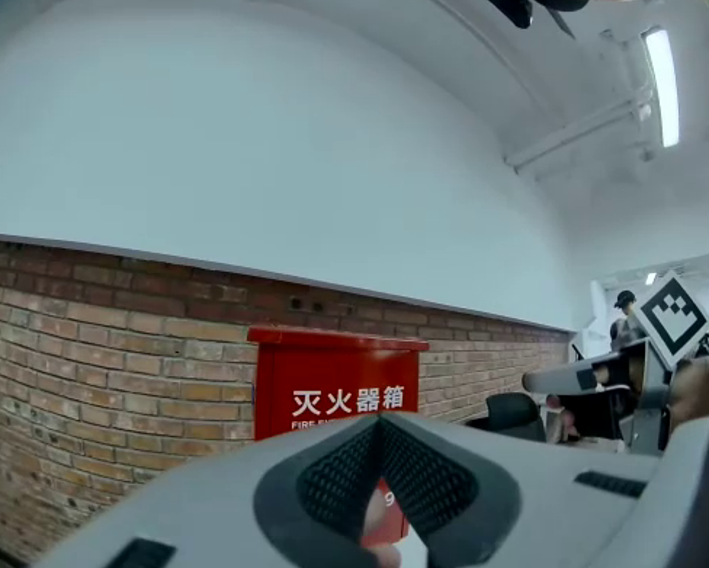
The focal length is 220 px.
Is the spot at pixel 311,215 out past 50 inches from the camera? Return a boolean.
false
If I'm looking through this camera, how far away is the box at 336,394 in inches? A rough figure will do. Say it as you would aloud.
fourteen inches
Which is the far one, the spot at pixel 547,154 or the spot at pixel 384,208?
the spot at pixel 547,154
For this image, determine the depth of the spot at pixel 459,192. Measure in inches. A rough figure will do. Say it as you would aloud.
forty-one inches
